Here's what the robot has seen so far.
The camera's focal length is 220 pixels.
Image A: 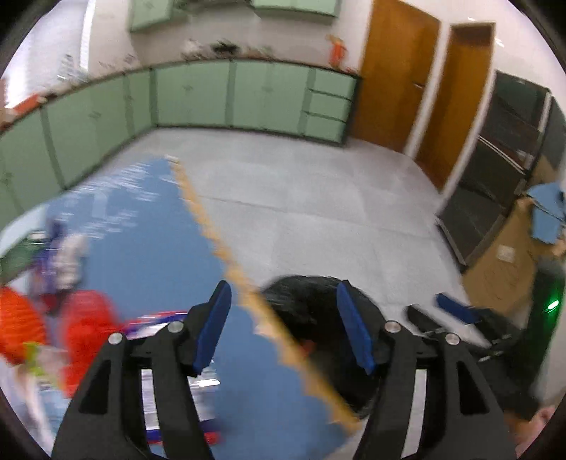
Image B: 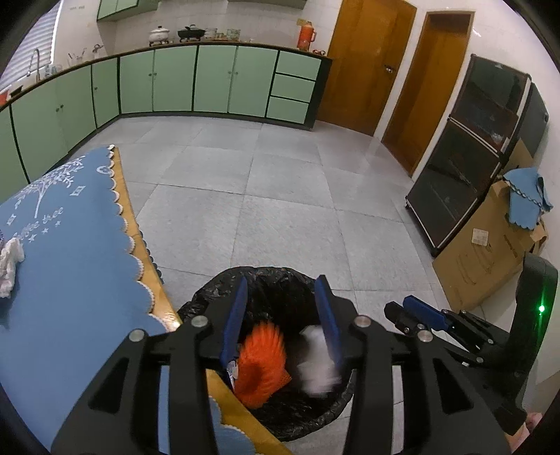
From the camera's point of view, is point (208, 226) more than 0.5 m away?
yes
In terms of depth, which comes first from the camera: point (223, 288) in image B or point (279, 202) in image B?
point (223, 288) in image B
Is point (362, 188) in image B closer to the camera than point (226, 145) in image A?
yes
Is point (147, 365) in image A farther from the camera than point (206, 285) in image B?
no
